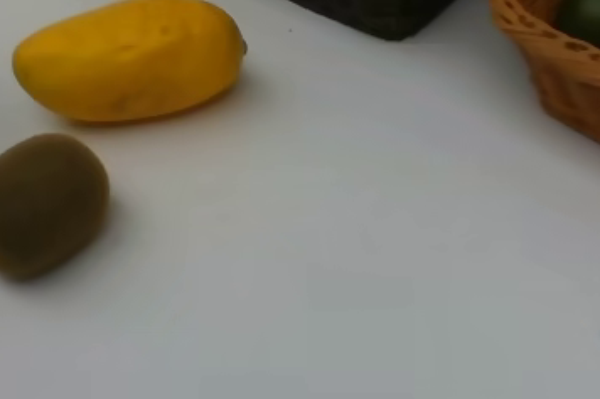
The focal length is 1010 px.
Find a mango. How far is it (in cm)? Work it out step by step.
Location: (150, 56)
Opposite edges: (23, 88), (239, 34)
Size in pixels = √((239 − 23)² + (88 − 34)²) = 223 px
Real size ≈ 11.4 cm
Depth = focal length × real size ÷ size in pixels = 1010 × 11.4 ÷ 223 = 51.6 cm
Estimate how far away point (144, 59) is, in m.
0.508
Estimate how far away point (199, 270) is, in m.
0.485
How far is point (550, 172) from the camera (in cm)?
52.9
